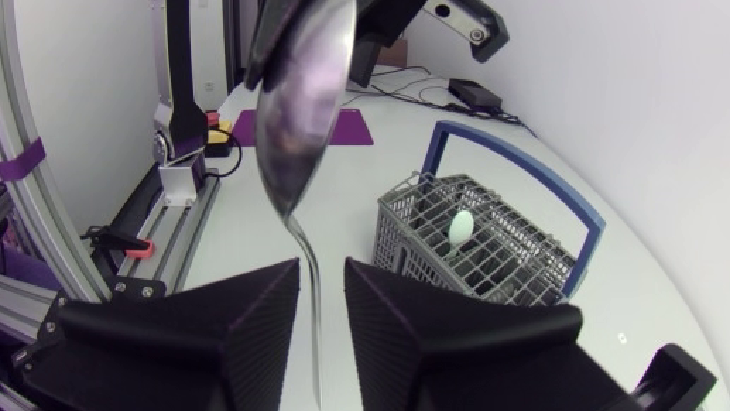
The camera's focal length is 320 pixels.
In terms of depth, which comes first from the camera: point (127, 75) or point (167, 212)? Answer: Closer: point (167, 212)
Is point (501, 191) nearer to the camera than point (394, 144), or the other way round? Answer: Point (501, 191) is closer to the camera.
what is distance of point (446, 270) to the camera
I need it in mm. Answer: Roughly 280 mm from the viewpoint.
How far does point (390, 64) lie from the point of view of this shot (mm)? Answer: I'd say 2190 mm.
